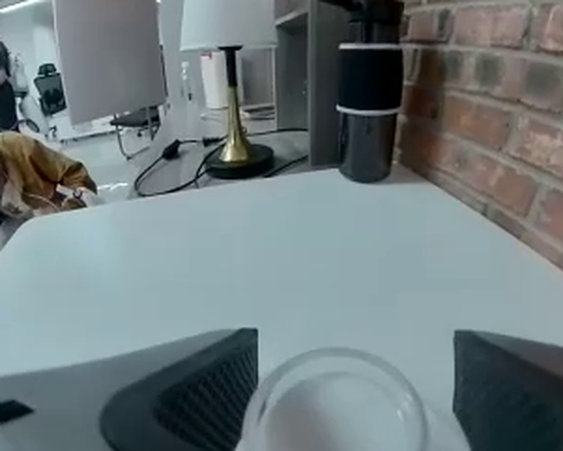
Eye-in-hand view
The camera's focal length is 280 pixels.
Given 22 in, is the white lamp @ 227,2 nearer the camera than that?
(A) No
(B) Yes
(B) Yes
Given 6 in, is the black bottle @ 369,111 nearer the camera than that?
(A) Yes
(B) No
(B) No
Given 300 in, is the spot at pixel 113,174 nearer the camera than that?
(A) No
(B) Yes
(B) Yes
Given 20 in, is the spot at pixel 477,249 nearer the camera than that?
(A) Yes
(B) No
(A) Yes
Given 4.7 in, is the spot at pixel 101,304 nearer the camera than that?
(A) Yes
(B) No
(B) No
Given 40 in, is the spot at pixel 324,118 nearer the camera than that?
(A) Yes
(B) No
(A) Yes
